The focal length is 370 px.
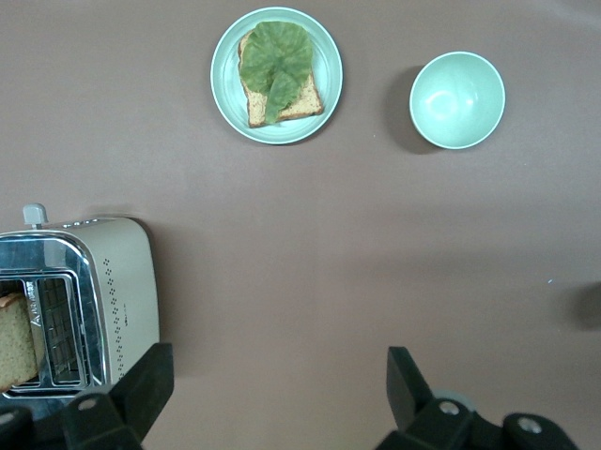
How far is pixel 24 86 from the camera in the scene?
0.579m

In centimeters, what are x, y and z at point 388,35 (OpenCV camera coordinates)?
(13.1, -29.9, 55.7)

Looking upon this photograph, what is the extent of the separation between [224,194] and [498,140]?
0.448 m

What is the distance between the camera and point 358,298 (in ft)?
2.021

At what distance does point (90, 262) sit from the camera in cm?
43.9

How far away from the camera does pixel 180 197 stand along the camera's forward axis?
1.966 ft

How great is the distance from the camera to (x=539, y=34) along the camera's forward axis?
21.75 inches

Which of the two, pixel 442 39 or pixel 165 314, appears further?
pixel 165 314

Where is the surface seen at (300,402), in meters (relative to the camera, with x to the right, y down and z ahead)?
(-0.006, 0.310, 0.645)

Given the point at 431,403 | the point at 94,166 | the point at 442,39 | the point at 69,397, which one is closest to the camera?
the point at 431,403

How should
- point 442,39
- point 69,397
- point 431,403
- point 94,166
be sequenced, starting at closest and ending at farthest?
point 431,403 → point 69,397 → point 442,39 → point 94,166

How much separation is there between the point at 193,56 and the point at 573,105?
60.0cm

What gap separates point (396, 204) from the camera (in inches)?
23.36

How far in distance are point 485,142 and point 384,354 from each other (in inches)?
15.32

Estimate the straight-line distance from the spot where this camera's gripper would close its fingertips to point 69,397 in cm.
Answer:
43.9

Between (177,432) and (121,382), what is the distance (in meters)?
0.652

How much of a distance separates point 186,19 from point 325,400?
26.54 inches

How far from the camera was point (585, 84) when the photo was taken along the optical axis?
561 millimetres

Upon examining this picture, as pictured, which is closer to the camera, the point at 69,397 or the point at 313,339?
the point at 69,397

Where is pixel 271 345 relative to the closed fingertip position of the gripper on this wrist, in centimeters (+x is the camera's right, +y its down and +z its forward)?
(-4.5, 14.0, 46.7)

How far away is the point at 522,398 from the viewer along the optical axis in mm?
635

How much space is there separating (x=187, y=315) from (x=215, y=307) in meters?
0.052

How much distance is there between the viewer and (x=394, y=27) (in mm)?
556

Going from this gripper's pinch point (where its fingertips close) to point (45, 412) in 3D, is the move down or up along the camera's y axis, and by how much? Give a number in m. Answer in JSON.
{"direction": "down", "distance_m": 0.171}

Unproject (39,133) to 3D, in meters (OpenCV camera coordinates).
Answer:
(-0.430, -0.156, 0.588)

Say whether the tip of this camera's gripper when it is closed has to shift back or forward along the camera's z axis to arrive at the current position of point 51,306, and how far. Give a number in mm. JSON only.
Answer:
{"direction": "forward", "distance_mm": 295}

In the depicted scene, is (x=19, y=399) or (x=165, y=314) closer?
(x=19, y=399)
